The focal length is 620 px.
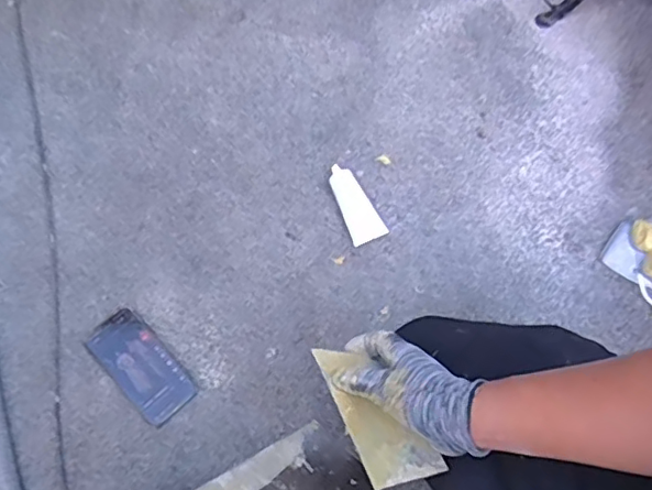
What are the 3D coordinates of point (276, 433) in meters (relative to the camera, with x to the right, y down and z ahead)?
(-0.064, 0.244, 0.812)

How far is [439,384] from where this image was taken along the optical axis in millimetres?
505

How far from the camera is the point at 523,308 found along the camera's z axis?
874 millimetres

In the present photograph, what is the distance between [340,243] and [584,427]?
535 mm

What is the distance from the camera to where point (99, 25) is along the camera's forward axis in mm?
1138

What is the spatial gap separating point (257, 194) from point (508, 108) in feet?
1.429

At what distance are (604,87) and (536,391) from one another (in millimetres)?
764

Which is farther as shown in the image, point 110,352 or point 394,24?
point 394,24

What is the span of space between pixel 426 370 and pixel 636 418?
0.178 metres

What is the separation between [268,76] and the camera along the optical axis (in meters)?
1.065

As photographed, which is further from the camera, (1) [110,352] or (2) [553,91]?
(2) [553,91]

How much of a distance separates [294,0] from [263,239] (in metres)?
0.486

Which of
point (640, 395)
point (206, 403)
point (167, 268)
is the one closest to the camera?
point (640, 395)

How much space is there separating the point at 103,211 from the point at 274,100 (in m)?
0.326

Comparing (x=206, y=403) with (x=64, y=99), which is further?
(x=64, y=99)

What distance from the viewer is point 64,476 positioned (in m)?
0.802

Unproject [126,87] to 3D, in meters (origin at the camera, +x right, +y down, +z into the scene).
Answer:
(-0.338, -0.268, 1.072)

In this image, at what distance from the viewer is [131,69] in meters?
1.086

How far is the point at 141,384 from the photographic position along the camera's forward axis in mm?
835

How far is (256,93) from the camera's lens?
41.38 inches

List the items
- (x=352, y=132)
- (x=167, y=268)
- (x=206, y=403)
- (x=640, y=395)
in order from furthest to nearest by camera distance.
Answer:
(x=352, y=132)
(x=167, y=268)
(x=206, y=403)
(x=640, y=395)

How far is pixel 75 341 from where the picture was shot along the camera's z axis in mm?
877

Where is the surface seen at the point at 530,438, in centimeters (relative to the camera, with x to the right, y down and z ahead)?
(15.2, 14.3, 45.6)
